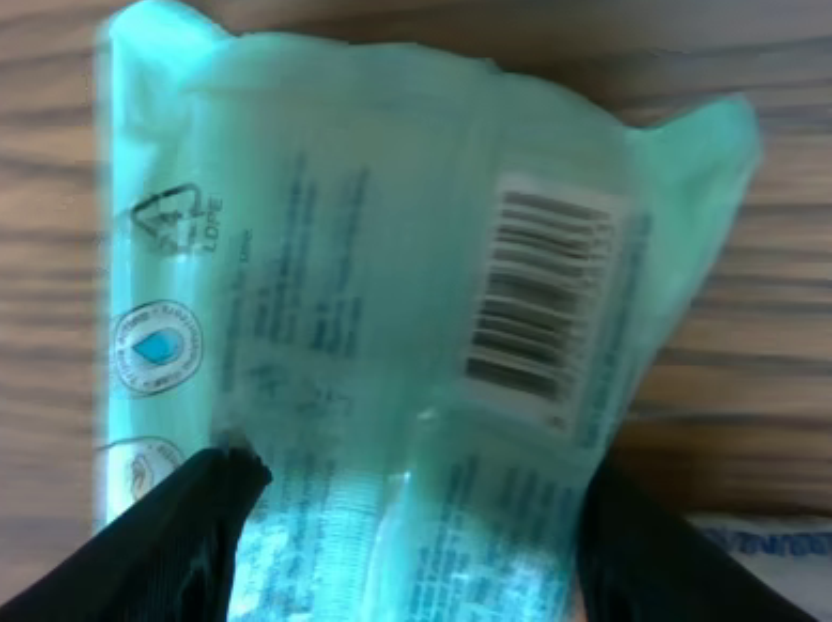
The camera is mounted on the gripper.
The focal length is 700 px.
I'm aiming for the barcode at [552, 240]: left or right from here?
The barcode? right.

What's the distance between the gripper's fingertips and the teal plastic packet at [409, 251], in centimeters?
3.4 cm, roughly.

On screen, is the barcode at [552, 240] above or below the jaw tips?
In the 2D image, the barcode at [552, 240] is above the jaw tips.

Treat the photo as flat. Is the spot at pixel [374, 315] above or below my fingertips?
The spot at pixel [374, 315] appears above the fingertips in the photo.

